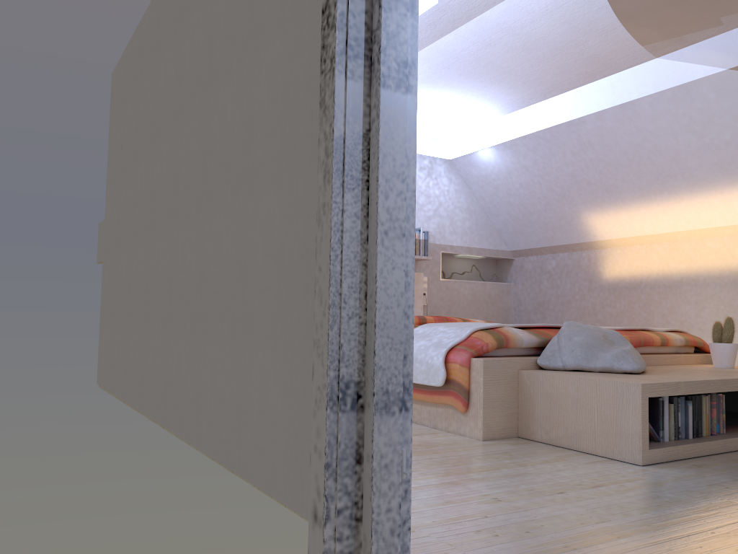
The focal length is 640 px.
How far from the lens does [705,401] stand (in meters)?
2.74

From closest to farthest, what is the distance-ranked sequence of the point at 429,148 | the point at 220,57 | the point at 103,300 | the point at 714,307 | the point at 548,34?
the point at 220,57 → the point at 548,34 → the point at 103,300 → the point at 714,307 → the point at 429,148

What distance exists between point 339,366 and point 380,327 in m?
0.12

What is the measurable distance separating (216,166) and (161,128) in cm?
107

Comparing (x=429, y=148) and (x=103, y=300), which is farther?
(x=429, y=148)

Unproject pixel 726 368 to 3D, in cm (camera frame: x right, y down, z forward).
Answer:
(186, 48, 332)

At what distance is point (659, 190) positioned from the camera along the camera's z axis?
5195mm

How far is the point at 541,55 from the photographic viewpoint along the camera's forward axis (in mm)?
4461

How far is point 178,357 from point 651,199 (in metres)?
4.14

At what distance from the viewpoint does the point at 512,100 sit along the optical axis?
537cm

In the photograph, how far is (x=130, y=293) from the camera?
3889 mm

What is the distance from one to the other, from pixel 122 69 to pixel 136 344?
2.12m

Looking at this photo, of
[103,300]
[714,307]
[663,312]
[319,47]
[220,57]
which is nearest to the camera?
[319,47]

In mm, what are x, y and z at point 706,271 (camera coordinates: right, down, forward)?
(2742, -44, 5191)

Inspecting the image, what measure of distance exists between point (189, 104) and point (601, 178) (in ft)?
12.5

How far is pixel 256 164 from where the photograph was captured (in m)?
2.16

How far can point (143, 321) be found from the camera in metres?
3.54

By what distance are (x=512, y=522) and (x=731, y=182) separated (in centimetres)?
404

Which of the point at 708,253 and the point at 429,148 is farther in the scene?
the point at 429,148

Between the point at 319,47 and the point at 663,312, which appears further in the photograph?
the point at 663,312

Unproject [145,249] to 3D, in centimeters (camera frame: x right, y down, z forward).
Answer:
(-125, -16, 359)

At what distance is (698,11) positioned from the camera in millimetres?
3790

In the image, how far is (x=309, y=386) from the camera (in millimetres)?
1730
